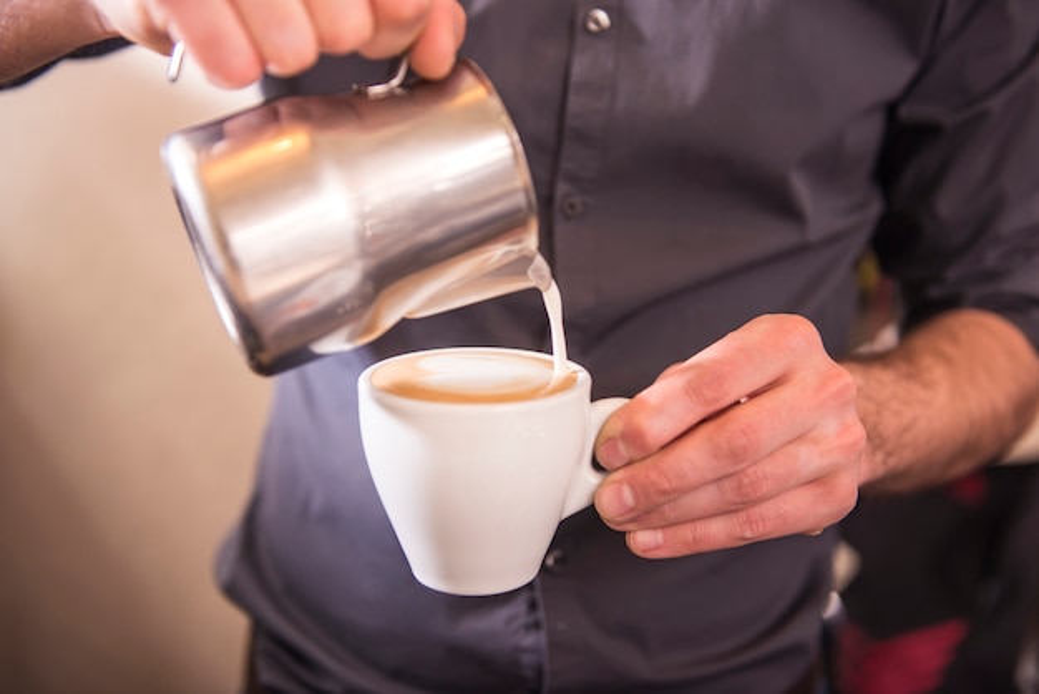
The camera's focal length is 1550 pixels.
Check the length of the cup handle at (588, 469). I need it in cm. A rough figure will do. Answer in JSON. Answer: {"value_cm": 5}
Tell me how far into the scene the stainless steel milk pitcher sits, measured from the camera. I need it in cm. A rough figure will do. Answer in JSON. Answer: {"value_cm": 50}
how wide the stainless steel milk pitcher is in cm? A rough figure will do. Answer in JSON. Answer: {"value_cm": 8}
How far off is the cup handle at (588, 469) from whoever took this picture in cm? A rough figure will do. Answer in JSON. Answer: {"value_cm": 59}
